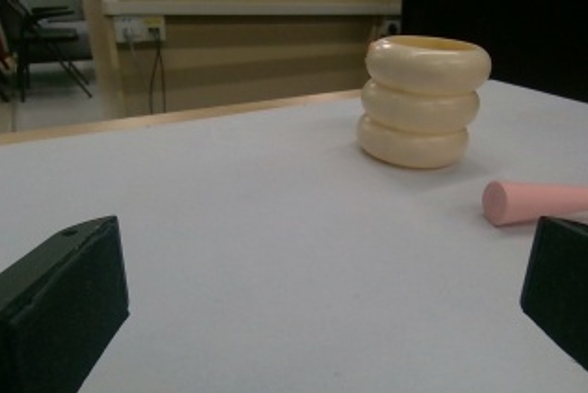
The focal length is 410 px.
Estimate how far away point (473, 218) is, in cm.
29.8
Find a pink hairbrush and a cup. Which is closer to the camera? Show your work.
Pink hairbrush: pixel (518, 202), depth ≈ 27.0 cm
Cup: pixel (427, 69), depth ≈ 31.5 cm
Depths: 27.0 < 31.5
Answer: pink hairbrush
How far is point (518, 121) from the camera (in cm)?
49.9
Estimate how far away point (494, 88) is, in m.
0.636
